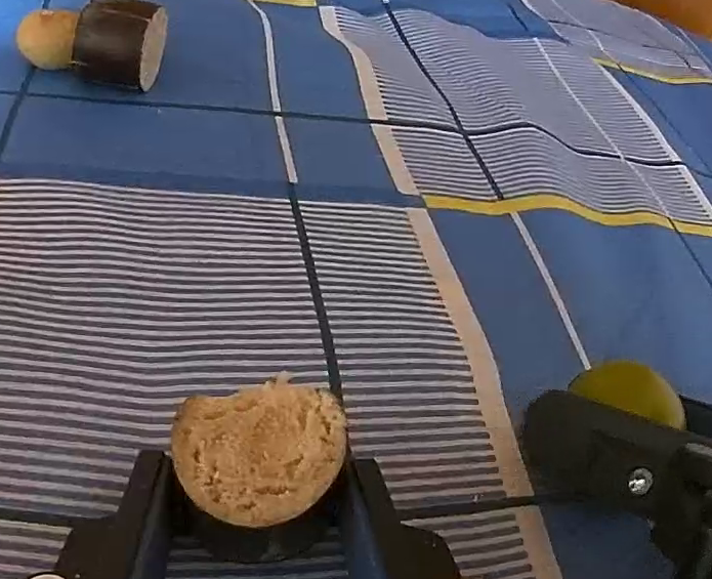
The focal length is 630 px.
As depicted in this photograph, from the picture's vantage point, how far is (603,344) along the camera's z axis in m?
0.18

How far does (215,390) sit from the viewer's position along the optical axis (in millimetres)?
136

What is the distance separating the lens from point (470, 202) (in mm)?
216

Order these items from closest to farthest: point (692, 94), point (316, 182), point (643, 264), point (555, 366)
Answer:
point (555, 366) → point (316, 182) → point (643, 264) → point (692, 94)

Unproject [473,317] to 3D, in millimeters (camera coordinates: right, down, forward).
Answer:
(33, 8, 176)

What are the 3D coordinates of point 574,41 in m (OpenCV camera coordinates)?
(0.147, -0.160, 0.373)

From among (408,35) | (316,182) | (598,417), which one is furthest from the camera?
(408,35)

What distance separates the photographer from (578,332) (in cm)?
18.4

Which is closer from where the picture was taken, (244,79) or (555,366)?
(555,366)

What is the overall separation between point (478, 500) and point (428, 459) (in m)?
0.01

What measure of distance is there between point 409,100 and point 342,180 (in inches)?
2.69

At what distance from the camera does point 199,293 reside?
156 millimetres

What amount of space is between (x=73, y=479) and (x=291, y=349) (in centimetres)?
6.0

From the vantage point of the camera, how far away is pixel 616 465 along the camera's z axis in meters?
0.11

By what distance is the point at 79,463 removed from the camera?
4.48 inches

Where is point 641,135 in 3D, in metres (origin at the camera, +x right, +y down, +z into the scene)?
(0.154, -0.081, 0.304)

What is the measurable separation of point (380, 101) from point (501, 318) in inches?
4.45

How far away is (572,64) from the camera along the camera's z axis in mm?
339

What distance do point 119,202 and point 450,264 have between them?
10.0cm

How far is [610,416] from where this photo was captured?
0.12 m

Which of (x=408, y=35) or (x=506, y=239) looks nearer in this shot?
(x=506, y=239)

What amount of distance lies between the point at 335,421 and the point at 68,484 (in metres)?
0.05
